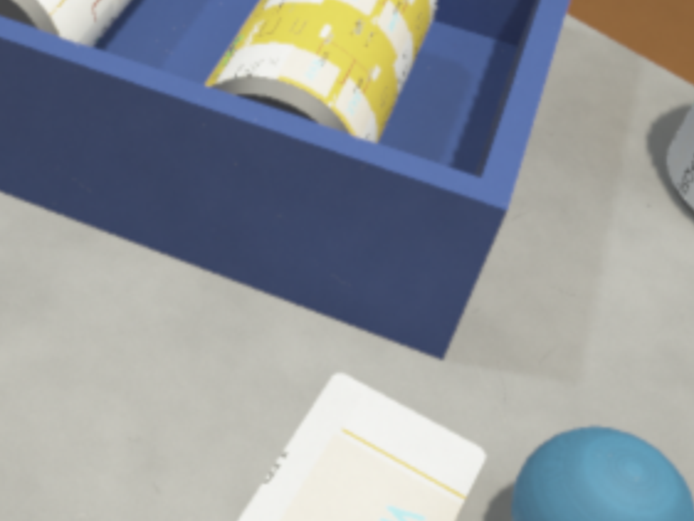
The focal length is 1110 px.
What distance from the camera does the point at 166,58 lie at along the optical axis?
18.72 inches

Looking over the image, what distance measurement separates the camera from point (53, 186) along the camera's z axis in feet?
1.301

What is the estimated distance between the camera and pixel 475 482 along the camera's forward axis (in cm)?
36.9

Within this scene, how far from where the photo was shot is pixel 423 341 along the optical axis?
395 millimetres

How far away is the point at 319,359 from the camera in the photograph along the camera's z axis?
1.273 ft

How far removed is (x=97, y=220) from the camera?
1.320 ft

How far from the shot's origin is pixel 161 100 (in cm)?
35.3

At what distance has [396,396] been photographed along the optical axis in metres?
0.385

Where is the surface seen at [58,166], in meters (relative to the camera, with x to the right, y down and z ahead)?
(-0.103, -0.033, 0.389)

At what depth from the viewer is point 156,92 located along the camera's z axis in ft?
1.152
